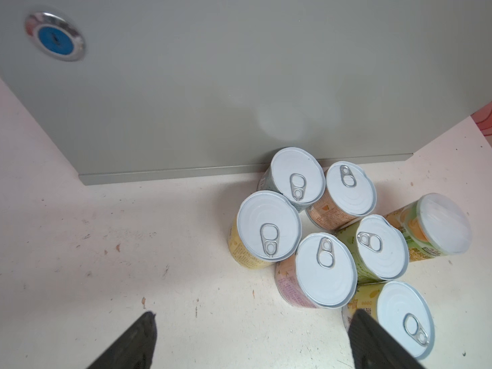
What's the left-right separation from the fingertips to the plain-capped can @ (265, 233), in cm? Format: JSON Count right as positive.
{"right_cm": 2}
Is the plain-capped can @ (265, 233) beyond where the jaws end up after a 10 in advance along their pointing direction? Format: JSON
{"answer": false}
